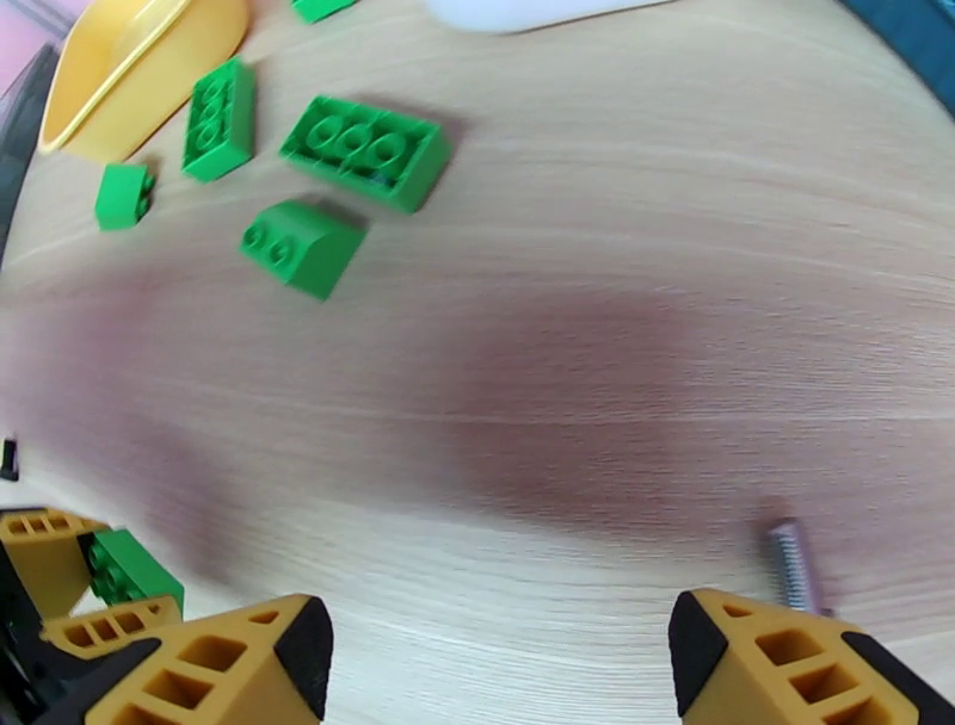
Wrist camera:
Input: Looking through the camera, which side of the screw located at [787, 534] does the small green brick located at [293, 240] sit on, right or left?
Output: left
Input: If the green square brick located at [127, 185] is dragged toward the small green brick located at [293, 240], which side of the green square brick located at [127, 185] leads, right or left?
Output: right
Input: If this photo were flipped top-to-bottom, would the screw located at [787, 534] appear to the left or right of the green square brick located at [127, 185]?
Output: right
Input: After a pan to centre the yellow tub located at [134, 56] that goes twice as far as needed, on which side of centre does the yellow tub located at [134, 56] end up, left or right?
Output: right
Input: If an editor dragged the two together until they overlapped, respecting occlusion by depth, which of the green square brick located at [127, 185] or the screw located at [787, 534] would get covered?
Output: the green square brick
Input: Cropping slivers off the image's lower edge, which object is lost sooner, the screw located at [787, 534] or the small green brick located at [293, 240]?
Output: the screw
